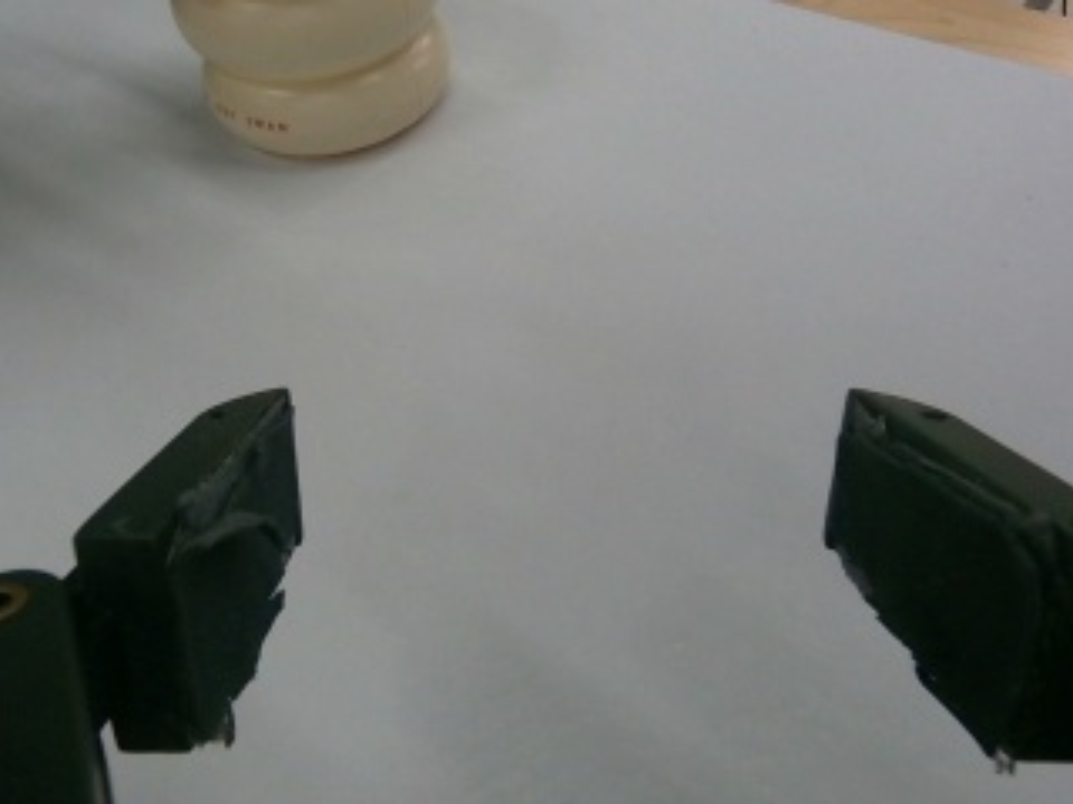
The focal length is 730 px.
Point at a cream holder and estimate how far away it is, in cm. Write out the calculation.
Location: (326, 68)
Edge pixels: (206, 78), (444, 78)
Apparent span = 444 − 206 = 238 px
Real span ≈ 9.2 cm
Depth = focal length × real span / apparent span = 730 × 9.2 / 238 = 28.2 cm
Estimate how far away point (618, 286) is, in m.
0.24
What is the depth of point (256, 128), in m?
0.28
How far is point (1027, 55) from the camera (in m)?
0.34
